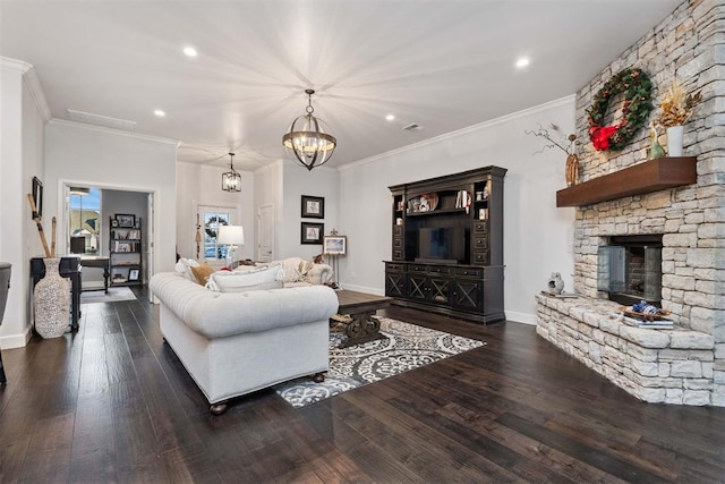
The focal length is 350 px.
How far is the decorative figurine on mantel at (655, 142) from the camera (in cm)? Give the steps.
Edges: (652, 121), (659, 157)
Physical size ≈ 30.7 cm
Size in the image = √((659 - 652)² + (157 - 121)²) = 37 px
Depth = focal length · physical size / size in the image = 350 · 30.7 / 37 = 290.4 cm
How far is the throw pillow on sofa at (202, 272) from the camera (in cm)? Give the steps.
Edges: (190, 266), (207, 282)
Physical size ≈ 23.6 cm
Size in the image = √((207 - 190)² + (282 - 266)²) = 23 px
Depth = focal length · physical size / size in the image = 350 · 23.6 / 23 = 359.1 cm
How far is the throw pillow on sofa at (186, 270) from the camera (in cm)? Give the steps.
Edges: (190, 258), (190, 281)
Physical size ≈ 24.0 cm
Size in the image = 281 - 258 = 23 px
Depth = focal length · physical size / size in the image = 350 · 24.0 / 23 = 365.2 cm
